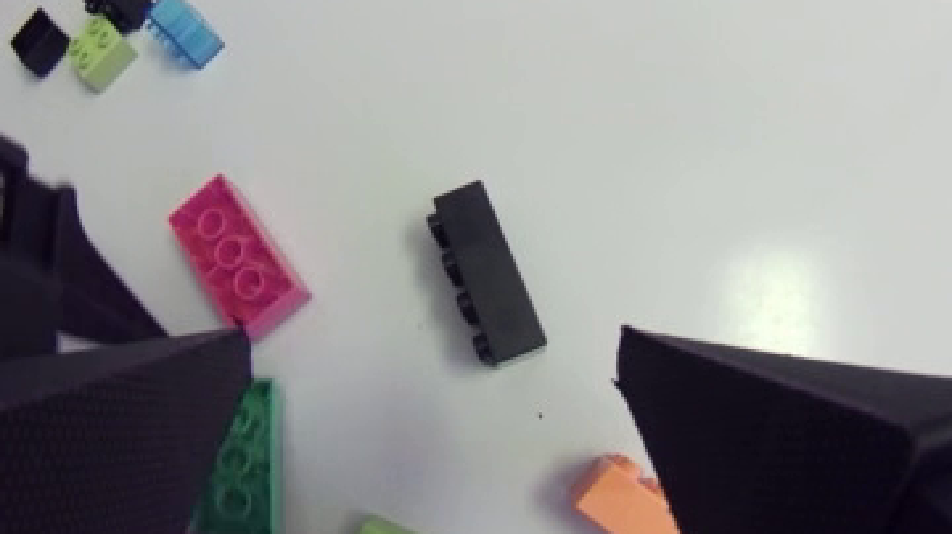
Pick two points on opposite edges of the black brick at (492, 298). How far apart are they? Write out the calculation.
Real span: about 6.2 cm
Endpoints: (452, 192), (515, 357)
Apparent span = sqrt((515 - 452)^2 + (357 - 192)^2) = 177 px
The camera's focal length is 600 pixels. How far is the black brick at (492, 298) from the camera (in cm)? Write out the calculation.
Depth = focal length * real span / apparent span = 600 * 6.2 / 177 = 21.0 cm
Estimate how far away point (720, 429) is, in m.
0.077
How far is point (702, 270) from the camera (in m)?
0.222
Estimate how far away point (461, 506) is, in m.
0.204
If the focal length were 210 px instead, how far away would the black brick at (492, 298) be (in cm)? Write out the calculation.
Depth = focal length * real span / apparent span = 210 * 6.2 / 177 = 7.4 cm
